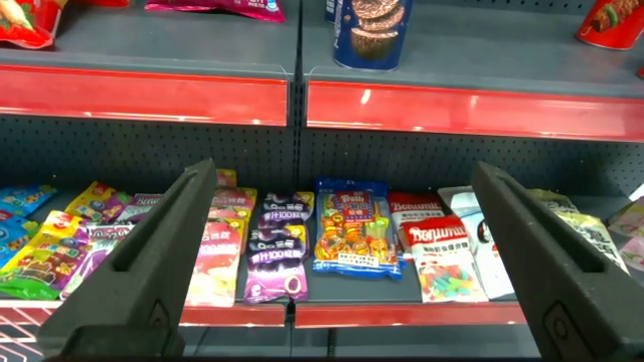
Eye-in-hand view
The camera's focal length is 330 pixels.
the point at column 112, row 63 camera range (inches) ... 10.7
the point at column 207, row 53 depth (from camera) (inches) ... 11.8
closer: the point at column 354, row 59 or the point at column 27, row 214 ... point at column 354, row 59
more distant of the point at column 206, row 299 / the point at column 631, row 63 ... point at column 206, row 299
the point at column 29, row 259 distance from viewpoint (inches) ... 23.4
